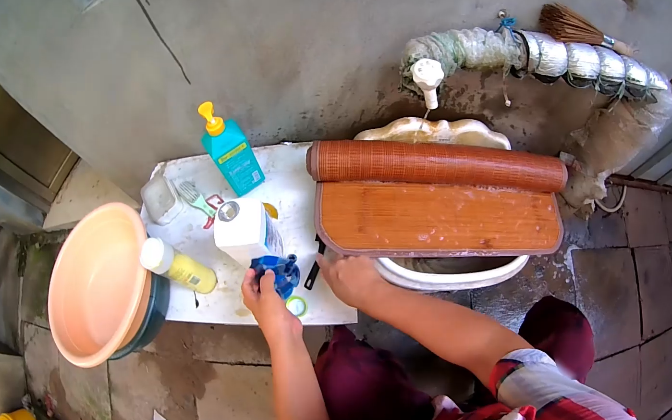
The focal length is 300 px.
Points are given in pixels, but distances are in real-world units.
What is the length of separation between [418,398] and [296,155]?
2.012ft

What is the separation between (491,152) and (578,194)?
0.46m

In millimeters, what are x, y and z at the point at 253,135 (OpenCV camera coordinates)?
(-212, -194, 726)

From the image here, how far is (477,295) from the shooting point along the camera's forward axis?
0.92m

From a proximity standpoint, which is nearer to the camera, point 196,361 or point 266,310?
point 266,310

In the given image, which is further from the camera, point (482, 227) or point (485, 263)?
point (485, 263)

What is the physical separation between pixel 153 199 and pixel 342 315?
0.57 metres

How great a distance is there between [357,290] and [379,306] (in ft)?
0.16

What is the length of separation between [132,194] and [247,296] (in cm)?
80.1

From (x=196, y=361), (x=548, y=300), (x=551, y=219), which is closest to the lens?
(x=548, y=300)

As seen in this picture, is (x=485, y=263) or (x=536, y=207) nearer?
(x=536, y=207)

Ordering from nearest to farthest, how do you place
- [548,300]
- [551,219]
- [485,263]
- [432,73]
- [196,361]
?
1. [432,73]
2. [548,300]
3. [551,219]
4. [485,263]
5. [196,361]

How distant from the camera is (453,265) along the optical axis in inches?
30.60

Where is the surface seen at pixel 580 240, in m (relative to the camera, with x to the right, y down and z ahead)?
(1.091, 0.095, 0.980)

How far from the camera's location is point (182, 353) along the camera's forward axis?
2.965 feet

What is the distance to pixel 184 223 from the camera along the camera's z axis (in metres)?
0.69

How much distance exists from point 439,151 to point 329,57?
11.32 inches

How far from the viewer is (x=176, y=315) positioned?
580 mm

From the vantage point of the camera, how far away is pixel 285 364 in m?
0.35

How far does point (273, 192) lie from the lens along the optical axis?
2.298 feet

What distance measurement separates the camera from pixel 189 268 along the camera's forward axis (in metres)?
0.50

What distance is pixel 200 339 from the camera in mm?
921

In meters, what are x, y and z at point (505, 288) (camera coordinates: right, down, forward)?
(0.619, 0.272, 0.924)
